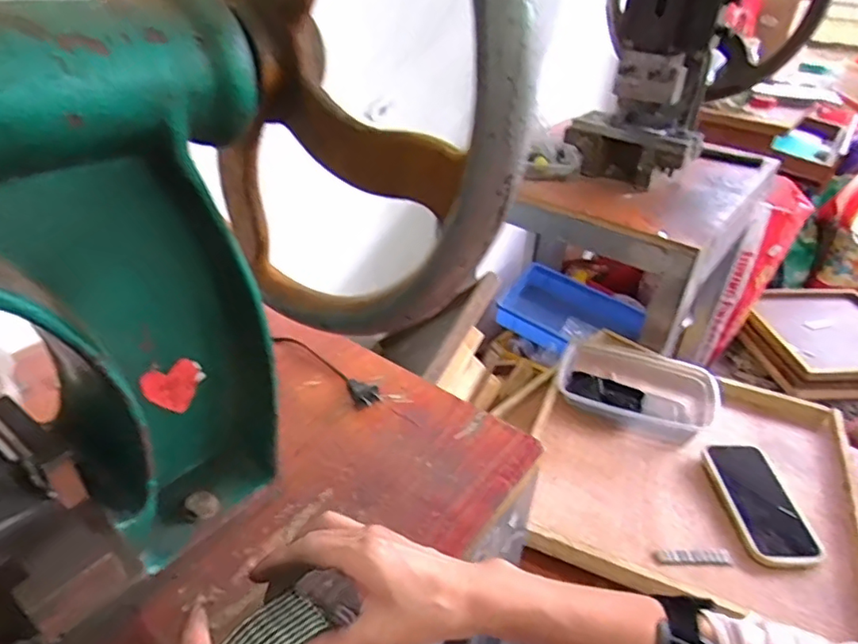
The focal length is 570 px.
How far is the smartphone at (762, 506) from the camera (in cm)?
69.5
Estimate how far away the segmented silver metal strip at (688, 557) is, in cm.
63.9
